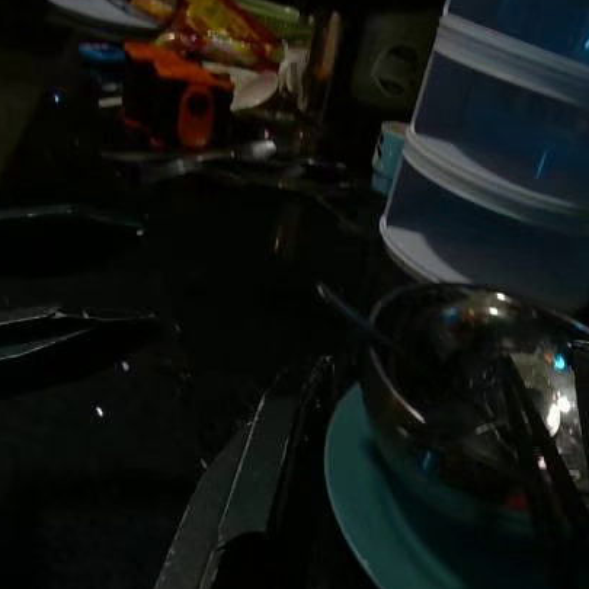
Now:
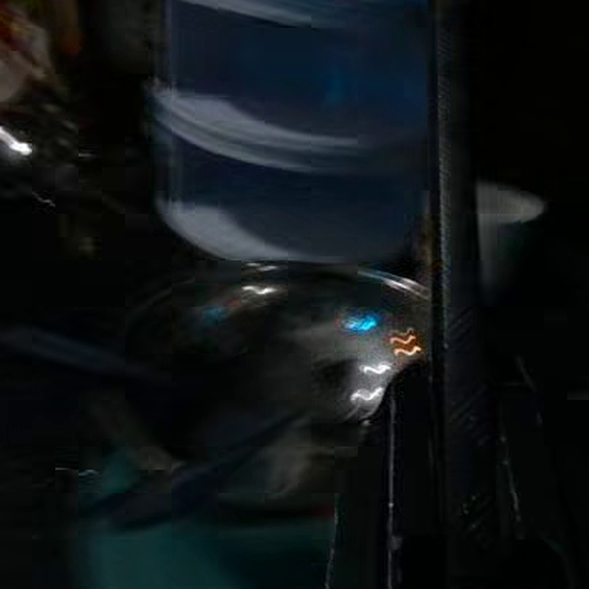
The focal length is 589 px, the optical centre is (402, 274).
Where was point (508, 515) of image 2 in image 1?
on the gripper
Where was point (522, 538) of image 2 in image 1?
on the gripper
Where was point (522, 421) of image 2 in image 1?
on the gripper
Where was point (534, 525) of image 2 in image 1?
on the gripper
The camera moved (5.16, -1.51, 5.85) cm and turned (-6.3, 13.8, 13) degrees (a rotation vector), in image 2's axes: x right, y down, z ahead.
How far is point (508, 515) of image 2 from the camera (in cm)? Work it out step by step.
Match in image 1: it moves with the camera, so can't triangulate
Estimated depth ≈ 7.1 cm
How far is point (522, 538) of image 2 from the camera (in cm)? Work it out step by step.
Match in image 1: it moves with the camera, so can't triangulate
Estimated depth ≈ 6.8 cm
